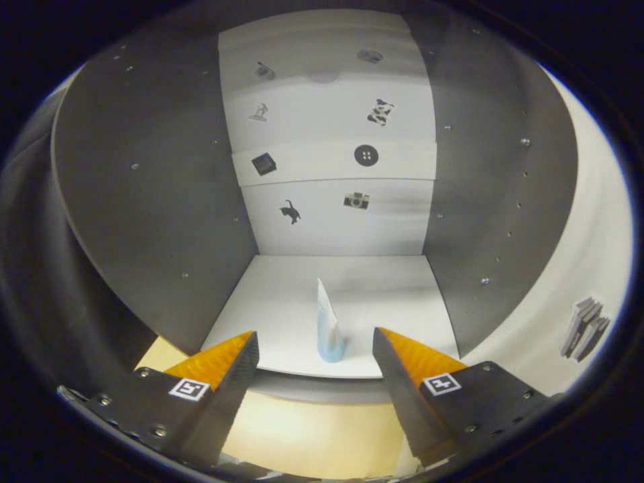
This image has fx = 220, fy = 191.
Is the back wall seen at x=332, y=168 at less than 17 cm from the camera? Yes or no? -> No
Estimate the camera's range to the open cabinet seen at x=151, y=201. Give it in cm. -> Approximately 18.1 cm.
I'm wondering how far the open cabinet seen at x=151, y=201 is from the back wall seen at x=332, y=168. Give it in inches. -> 11.1 in or so.
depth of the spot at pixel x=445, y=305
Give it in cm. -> I'd say 27.5 cm.
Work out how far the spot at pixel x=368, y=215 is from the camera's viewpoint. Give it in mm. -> 396 mm or so.
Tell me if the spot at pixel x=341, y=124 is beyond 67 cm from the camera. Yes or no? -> No
